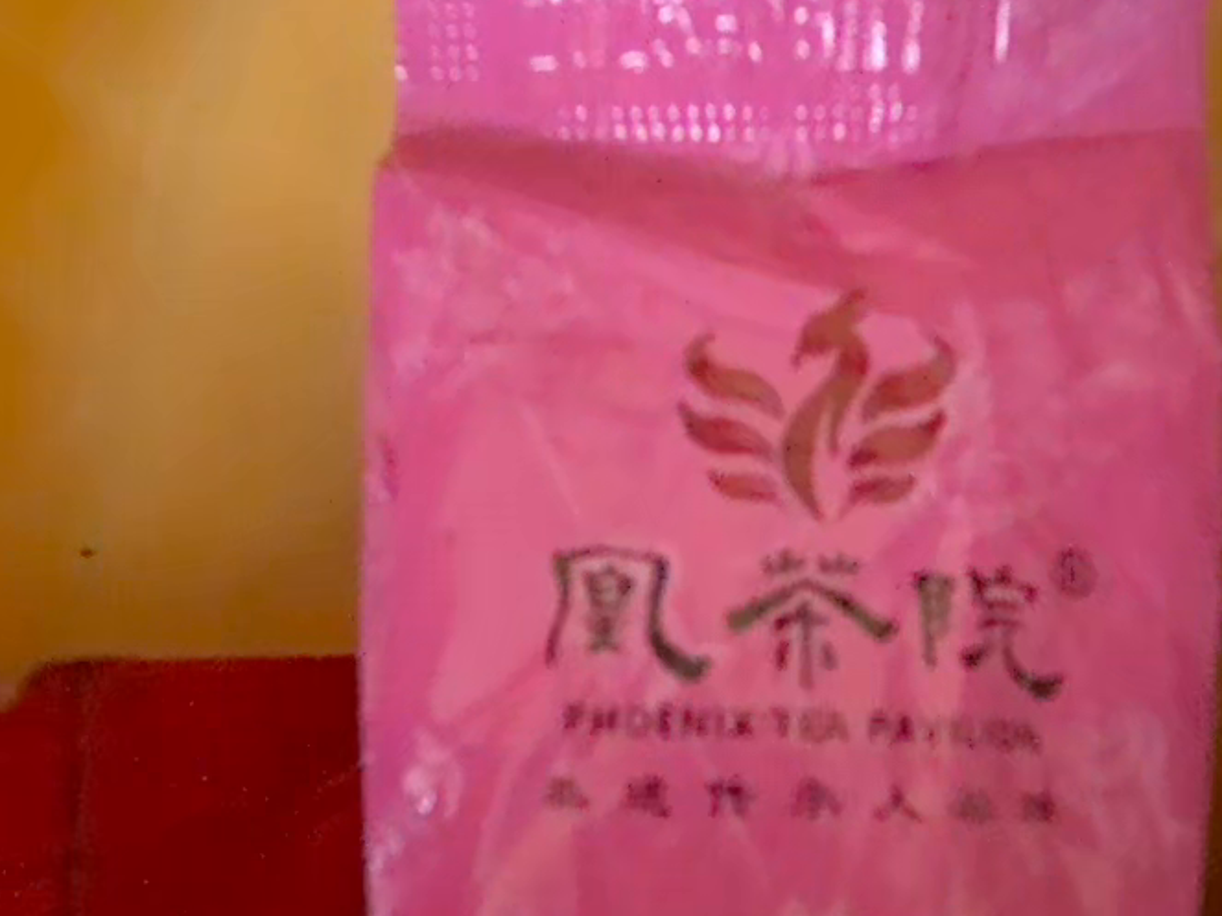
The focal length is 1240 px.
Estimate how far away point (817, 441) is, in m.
0.072
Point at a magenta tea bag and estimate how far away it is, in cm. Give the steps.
Pixel: (797, 515)
Endpoints: (370, 819), (1200, 828)
Apparent span = sqrt((1200 - 370)^2 + (828 - 819)^2) = 830 px
True span ≈ 4.9 cm
Distance = focal length * true span / apparent span = 1240 * 4.9 / 830 = 7.3 cm
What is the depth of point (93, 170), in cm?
9.7
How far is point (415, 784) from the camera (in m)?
0.072
